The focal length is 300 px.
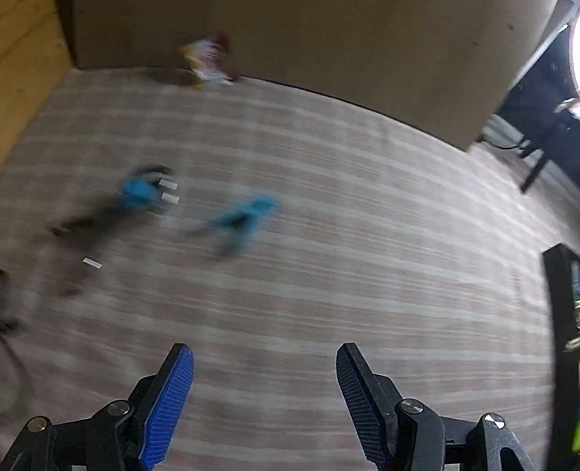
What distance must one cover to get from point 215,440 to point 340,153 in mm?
272

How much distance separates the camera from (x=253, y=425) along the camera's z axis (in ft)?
0.54

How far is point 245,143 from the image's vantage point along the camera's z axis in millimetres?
265

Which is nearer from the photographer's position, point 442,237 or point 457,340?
point 457,340

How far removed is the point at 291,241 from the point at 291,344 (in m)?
0.08

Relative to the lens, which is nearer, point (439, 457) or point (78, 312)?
point (439, 457)

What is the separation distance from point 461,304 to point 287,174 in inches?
8.12

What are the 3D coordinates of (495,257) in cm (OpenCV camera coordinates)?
(24.8, 1.8, 29.5)

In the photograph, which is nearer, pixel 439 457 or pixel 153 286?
pixel 439 457

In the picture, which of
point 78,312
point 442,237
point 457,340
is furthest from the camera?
point 442,237

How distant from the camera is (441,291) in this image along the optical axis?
0.25 metres

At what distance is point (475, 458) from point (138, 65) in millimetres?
434

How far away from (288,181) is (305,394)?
0.17 meters

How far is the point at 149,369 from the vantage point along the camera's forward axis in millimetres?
164

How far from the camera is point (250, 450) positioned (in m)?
0.16

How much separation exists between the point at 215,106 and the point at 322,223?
16.3cm

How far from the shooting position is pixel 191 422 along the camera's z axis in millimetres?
156

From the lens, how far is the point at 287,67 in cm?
31.6

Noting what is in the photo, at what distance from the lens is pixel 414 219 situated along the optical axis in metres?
0.28

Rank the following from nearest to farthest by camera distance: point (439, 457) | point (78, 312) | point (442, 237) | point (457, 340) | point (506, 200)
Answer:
point (439, 457) < point (78, 312) < point (457, 340) < point (442, 237) < point (506, 200)

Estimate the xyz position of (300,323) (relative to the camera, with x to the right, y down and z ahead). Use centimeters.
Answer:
(0.8, 6.2, 20.5)

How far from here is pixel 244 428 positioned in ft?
0.54

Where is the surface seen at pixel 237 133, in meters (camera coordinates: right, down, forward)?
(-0.048, -0.098, 0.269)
